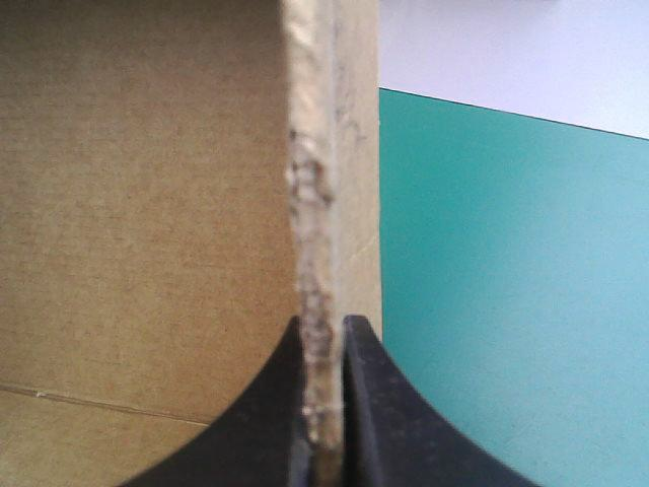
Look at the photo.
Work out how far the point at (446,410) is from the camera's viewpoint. roughly 40.7 centimetres
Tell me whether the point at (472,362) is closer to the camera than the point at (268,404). nope
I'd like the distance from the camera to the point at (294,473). roughly 6.2 centimetres
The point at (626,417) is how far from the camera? roughly 36.7 centimetres
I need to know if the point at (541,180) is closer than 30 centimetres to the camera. nope
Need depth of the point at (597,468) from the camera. roughly 35.4 centimetres
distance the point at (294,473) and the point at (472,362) roughly 39.2 centimetres
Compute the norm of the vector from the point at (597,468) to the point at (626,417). roughly 4.3 centimetres
